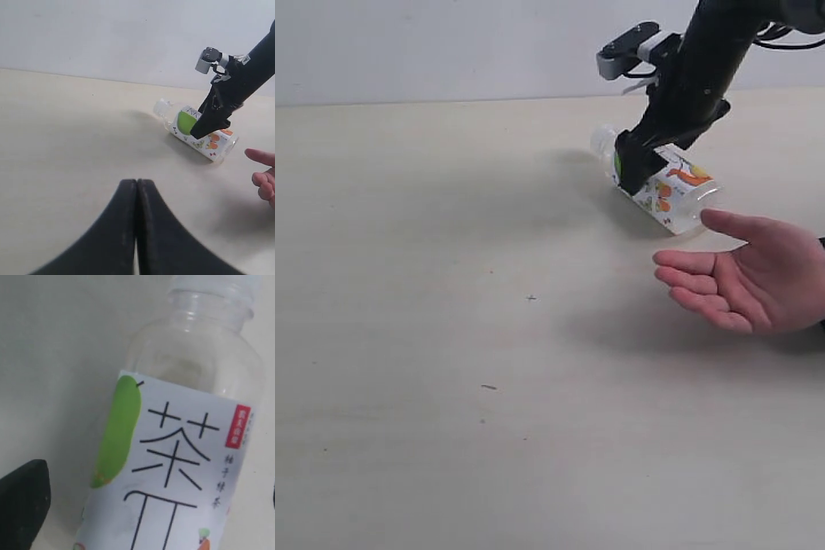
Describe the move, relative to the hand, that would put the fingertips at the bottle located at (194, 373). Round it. 1 centimeter to the right, then 4 centimeters up, then 1 centimeter forward
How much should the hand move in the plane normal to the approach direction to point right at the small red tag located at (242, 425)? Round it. 3 centimeters to the right, then 3 centimeters up
